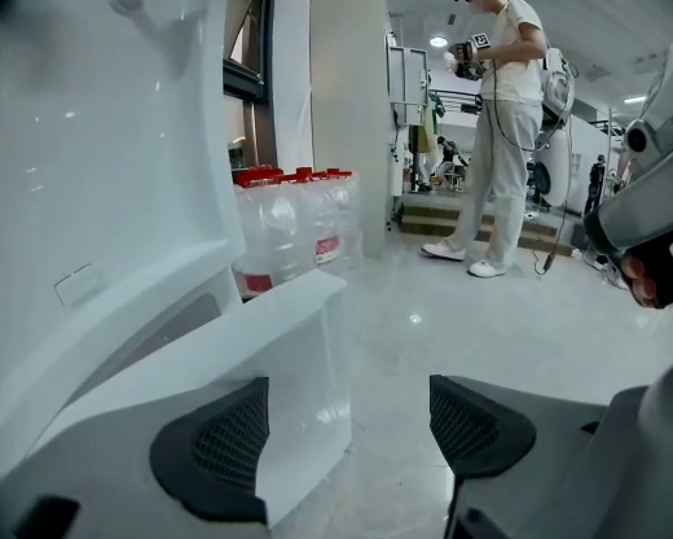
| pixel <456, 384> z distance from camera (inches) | 2.5 |
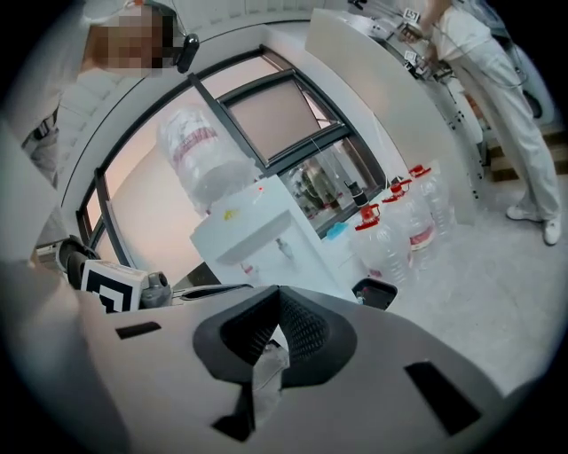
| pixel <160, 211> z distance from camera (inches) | 38.2 |
